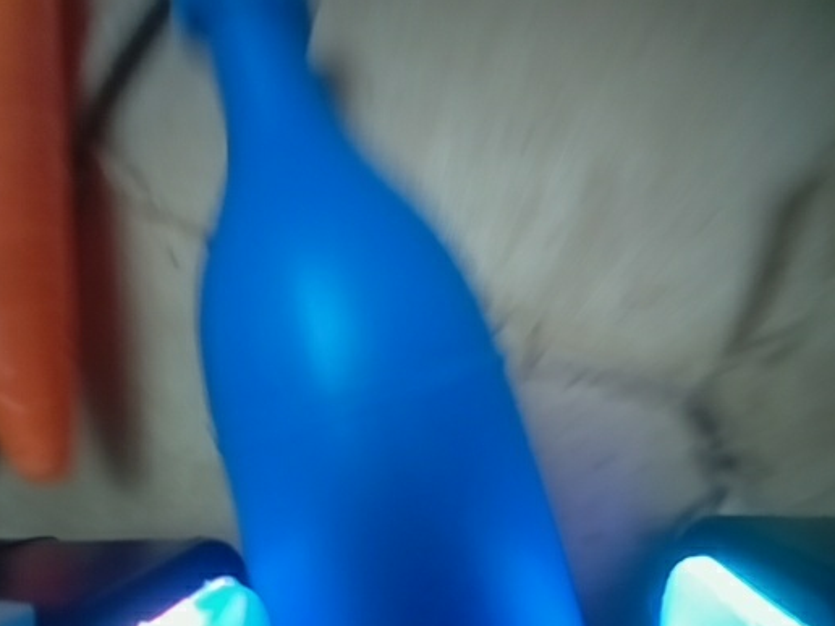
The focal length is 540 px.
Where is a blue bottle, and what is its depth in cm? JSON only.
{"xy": [402, 547], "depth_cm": 5.3}
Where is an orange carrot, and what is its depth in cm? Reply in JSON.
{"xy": [7, 199], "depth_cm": 6.0}
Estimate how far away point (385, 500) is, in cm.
5.3
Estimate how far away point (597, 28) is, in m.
0.073
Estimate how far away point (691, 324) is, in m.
0.072
